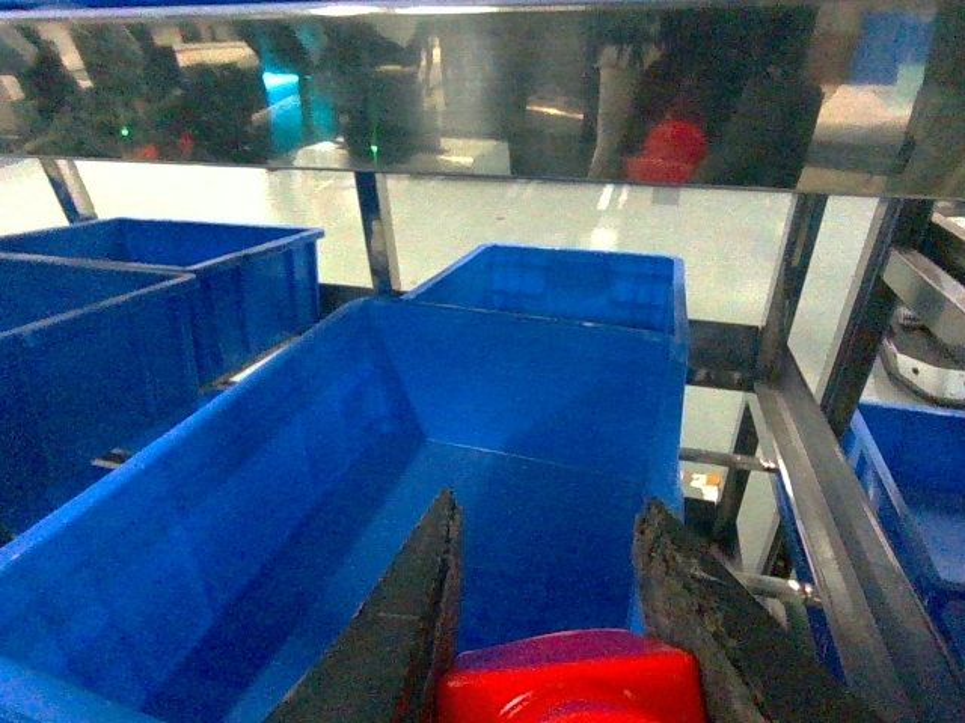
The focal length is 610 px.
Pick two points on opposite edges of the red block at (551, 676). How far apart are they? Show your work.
Real size ~ 3.2 cm
Edge pixels: (447, 676), (698, 676)
Size in the image = 698 - 447 = 251 px
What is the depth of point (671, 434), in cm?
42.3
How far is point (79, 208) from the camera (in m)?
1.19
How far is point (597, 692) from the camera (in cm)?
7.0
